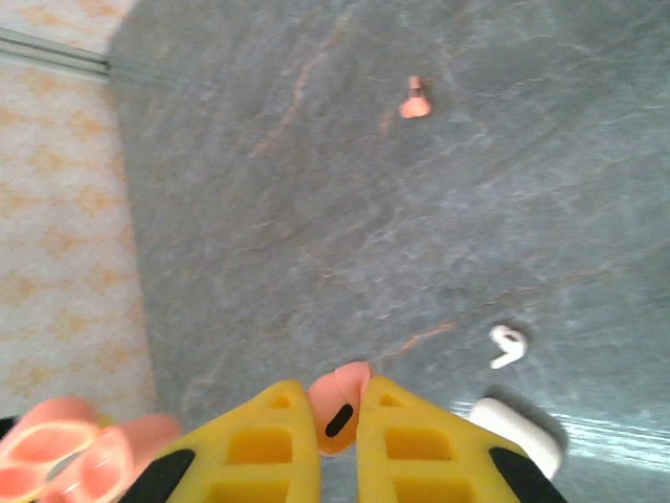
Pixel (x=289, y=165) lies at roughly 0.414 metres from the camera.
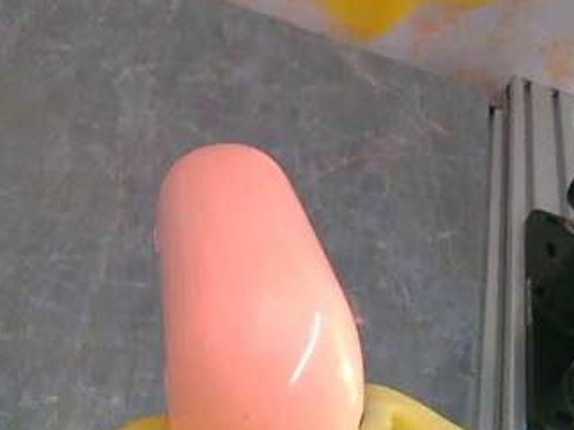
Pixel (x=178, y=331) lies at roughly 0.077 metres from the camera.
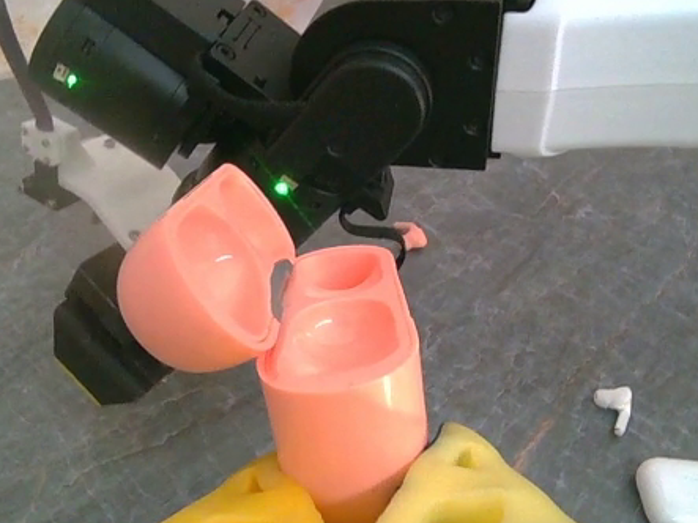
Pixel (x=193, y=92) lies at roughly 0.220 metres from the camera.
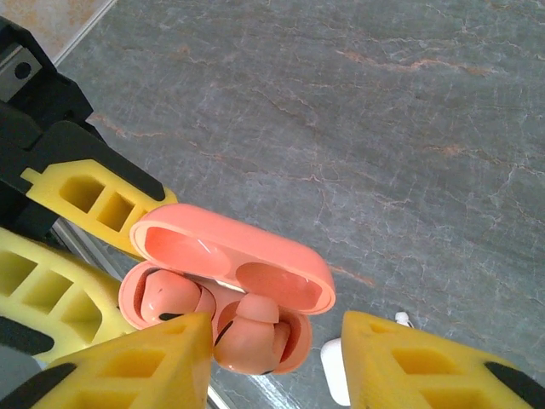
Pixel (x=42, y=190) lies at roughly 0.099 metres from the camera.
